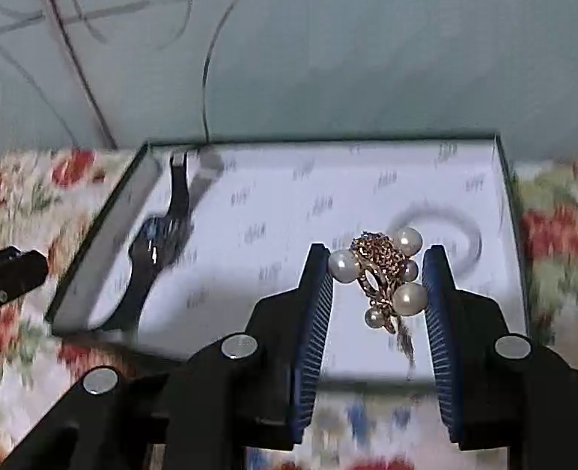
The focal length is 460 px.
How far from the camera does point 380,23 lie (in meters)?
0.34

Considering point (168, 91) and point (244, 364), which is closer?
point (244, 364)

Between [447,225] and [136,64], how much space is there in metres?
0.35

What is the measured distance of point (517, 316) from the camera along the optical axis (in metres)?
0.26

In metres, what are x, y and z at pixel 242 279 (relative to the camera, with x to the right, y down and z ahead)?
(-0.035, 0.034, 0.347)

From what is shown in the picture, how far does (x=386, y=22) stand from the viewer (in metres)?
0.34

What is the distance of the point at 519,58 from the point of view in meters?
0.33

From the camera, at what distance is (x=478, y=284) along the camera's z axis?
11.63 inches

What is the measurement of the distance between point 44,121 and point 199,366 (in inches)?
24.03

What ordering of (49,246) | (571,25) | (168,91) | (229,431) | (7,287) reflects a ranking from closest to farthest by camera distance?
1. (229,431)
2. (7,287)
3. (571,25)
4. (49,246)
5. (168,91)

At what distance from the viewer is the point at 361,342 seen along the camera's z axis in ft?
0.96

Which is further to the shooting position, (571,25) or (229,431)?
(571,25)

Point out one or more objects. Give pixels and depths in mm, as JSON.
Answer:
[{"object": "brooch", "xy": [385, 273], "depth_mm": 129}]

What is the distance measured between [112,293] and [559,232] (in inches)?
14.01

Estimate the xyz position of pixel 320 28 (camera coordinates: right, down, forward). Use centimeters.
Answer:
(2.3, -17.3, 36.2)

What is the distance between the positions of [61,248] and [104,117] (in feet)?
0.63

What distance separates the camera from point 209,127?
0.49 meters

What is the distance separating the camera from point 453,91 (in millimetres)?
372
